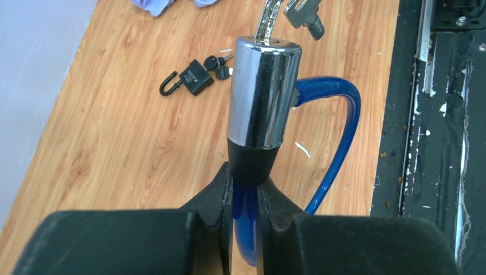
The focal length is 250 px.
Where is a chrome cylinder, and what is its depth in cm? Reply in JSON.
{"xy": [267, 60], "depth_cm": 8.1}
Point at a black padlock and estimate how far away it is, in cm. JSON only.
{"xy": [196, 79], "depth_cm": 46.1}
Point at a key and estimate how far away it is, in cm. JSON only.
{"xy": [297, 12], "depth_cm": 9.7}
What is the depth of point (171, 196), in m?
0.442
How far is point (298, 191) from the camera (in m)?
0.384
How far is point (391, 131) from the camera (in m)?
0.380
